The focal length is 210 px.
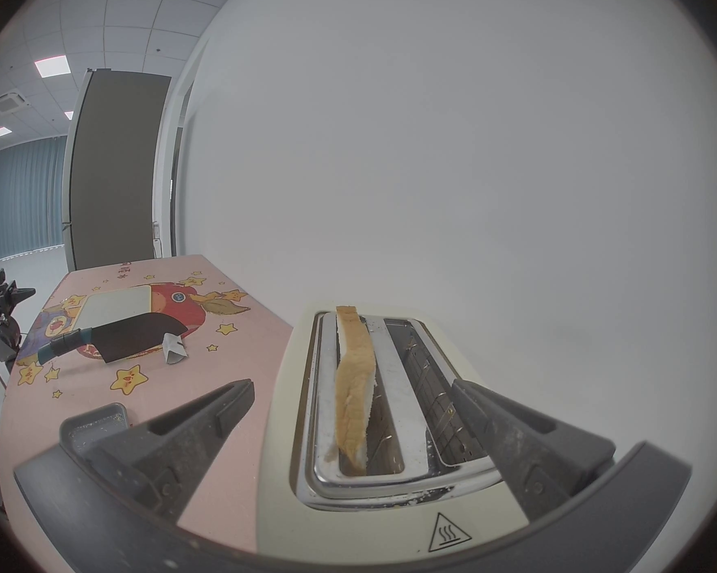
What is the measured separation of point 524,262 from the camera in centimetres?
17.5

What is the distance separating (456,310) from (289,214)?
1.018 ft

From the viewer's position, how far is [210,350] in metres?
0.30

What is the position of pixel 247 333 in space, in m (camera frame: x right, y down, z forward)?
(-0.211, 0.090, 0.368)

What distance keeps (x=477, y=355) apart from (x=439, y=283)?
3.83 inches

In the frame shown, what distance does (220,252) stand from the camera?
0.60 meters

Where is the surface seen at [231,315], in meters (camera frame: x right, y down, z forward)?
(-0.270, 0.064, 0.407)

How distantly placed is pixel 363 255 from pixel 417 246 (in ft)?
0.25

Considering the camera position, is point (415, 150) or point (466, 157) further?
point (415, 150)

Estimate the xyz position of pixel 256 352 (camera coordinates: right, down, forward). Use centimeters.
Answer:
(-17.0, 11.2, 32.4)

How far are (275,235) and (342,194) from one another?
182mm

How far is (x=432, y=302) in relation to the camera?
23.8 centimetres

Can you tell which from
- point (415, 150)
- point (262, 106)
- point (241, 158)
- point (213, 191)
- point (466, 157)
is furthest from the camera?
point (213, 191)

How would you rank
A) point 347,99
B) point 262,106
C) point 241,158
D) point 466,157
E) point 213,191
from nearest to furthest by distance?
point 466,157 < point 347,99 < point 262,106 < point 241,158 < point 213,191

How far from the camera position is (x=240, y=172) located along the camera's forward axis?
18.06 inches

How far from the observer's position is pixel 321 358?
124 mm

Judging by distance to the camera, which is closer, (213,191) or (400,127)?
(400,127)

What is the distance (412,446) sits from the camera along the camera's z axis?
0.07 m

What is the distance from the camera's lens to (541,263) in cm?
16.5

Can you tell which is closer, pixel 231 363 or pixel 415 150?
pixel 415 150

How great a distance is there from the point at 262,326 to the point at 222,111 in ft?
2.48

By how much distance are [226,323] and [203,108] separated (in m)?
1.08

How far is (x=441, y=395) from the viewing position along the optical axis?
11.9cm
